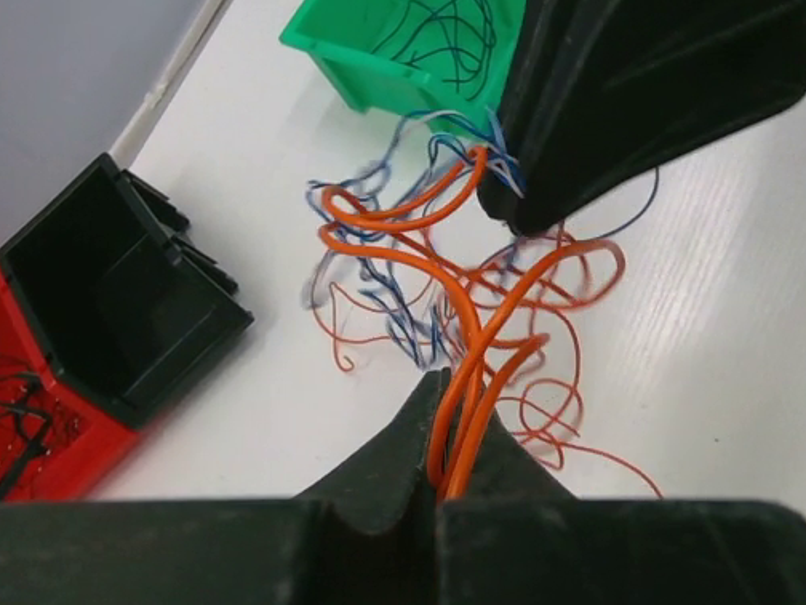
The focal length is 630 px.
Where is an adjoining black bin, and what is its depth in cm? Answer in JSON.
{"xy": [131, 314], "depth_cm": 52.0}
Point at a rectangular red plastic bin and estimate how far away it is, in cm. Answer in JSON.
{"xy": [85, 442], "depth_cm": 44.0}
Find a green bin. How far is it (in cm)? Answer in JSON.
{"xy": [408, 23], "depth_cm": 53.2}
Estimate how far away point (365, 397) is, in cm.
43.6
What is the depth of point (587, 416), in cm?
38.7
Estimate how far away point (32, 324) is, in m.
0.443
